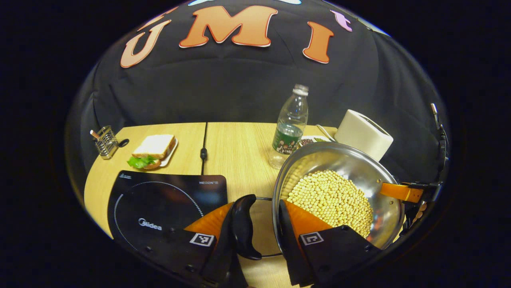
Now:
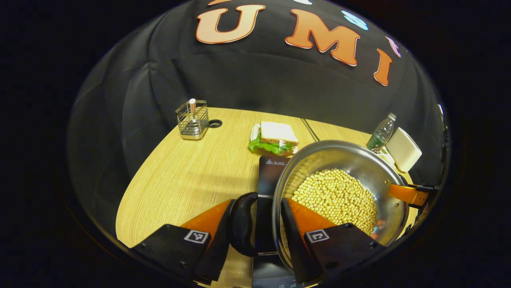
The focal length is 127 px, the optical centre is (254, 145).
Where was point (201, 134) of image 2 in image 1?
[109, 154]
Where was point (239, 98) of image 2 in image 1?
[152, 113]
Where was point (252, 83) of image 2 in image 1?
[158, 97]
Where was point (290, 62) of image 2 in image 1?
[186, 65]
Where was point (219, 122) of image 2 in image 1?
[127, 141]
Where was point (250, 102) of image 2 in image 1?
[161, 115]
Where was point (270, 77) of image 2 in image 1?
[170, 86]
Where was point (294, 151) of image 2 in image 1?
[161, 164]
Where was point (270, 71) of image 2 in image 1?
[169, 81]
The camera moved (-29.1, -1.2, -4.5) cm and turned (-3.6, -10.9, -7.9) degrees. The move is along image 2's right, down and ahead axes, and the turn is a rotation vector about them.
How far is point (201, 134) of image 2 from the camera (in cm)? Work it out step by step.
In image 1: (109, 154)
Lens distortion: too large to triangulate
Depth by eye: about 34.1 cm
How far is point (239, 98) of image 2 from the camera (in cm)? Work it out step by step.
In image 1: (152, 113)
Lens distortion: too large to triangulate
Depth by eye: about 56.0 cm
